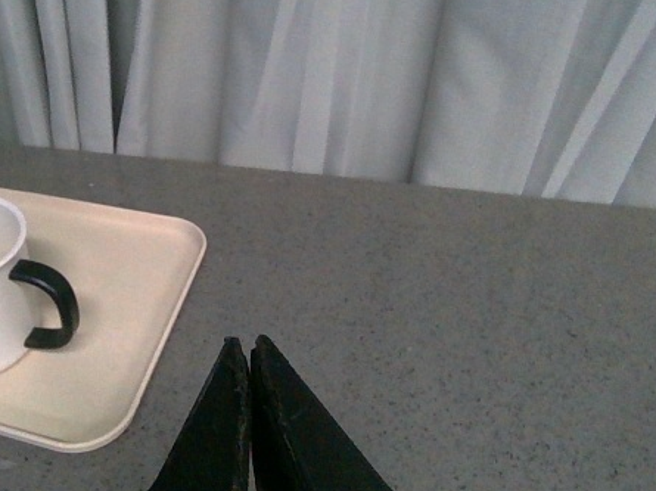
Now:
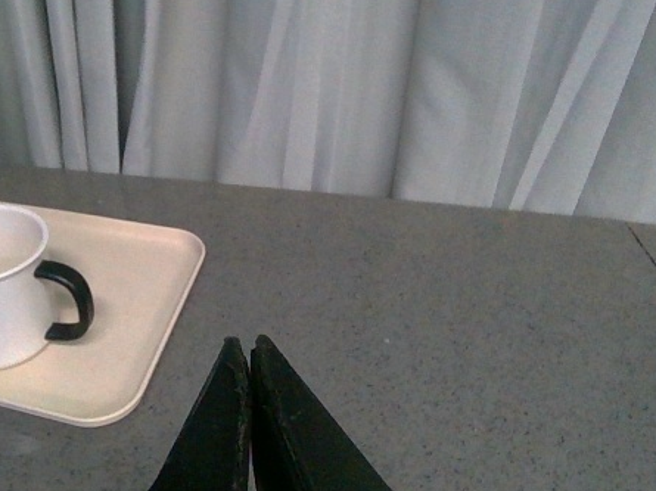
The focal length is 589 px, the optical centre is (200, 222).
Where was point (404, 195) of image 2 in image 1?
[426, 179]
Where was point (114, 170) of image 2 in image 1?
[107, 149]
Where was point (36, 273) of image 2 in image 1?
[11, 275]
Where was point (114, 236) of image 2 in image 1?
[106, 225]
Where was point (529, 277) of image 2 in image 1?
[567, 276]
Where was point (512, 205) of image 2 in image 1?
[545, 192]
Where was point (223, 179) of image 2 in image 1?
[227, 160]
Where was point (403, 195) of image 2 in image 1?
[424, 179]
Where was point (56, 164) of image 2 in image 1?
[44, 142]
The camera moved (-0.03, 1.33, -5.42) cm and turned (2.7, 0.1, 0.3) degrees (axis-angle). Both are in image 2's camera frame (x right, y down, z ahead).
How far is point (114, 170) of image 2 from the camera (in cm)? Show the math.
Same point in image 1: (107, 149)
Lens distortion: small
With the camera's turn undone = (107, 149) rotated by (-2.7, -0.1, -0.3) degrees = (106, 178)
Shift in x = 106 − 114 = -8 px, too small to triangulate
Estimated depth ≈ 69.5 cm
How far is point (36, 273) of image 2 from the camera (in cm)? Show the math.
Same point in image 1: (11, 275)
Lens distortion: small
With the camera's turn undone = (11, 275) rotated by (-2.7, -0.1, -0.3) degrees = (9, 304)
Shift in y = 304 − 273 = 31 px
Pixels from centre = 304 − 222 = 82 px
Depth = (focal length × move down − pixels from centre × move ahead) ÷ shift = (589 × 1.33 − 82 × (-5.42)) ÷ 31 = (783.37 − (-444.44)) ÷ 31 = 1227.81 ÷ 31 = 39.6 cm
